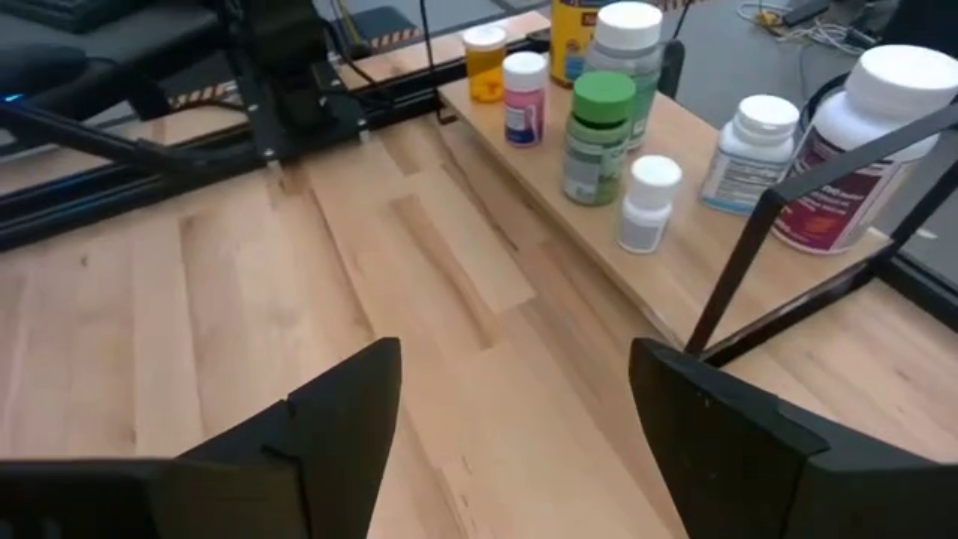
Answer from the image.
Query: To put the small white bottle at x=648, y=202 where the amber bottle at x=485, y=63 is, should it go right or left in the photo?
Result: left
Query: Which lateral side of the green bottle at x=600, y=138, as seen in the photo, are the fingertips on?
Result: left
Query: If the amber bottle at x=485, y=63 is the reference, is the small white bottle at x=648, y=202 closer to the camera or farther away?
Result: closer
